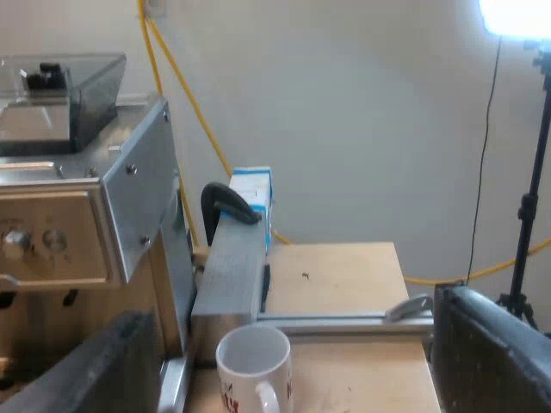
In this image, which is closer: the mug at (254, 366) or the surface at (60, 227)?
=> the surface at (60, 227)
